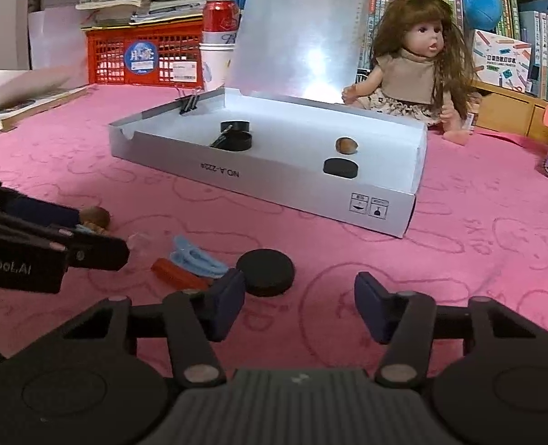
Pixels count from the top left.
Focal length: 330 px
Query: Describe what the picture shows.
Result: A robot gripper's black fingers are over a pink surface with a black disc and some small colored pieces, in front of a shallow white and gray tray holding more discs, with a long-haired doll, a red basket and other items in the background.
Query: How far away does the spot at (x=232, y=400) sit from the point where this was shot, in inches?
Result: 2.0 in
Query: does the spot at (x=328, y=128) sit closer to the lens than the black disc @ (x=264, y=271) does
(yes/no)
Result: no
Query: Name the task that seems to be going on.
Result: Sorting small discs into a tray.
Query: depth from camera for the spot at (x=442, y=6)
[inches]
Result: 15.1 in
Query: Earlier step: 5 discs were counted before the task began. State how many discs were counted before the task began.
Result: 5 discs were counted before the task began.
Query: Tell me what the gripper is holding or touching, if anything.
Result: The gripper seems to be at a round black disc, though it isn't clear whether it is gripping it.
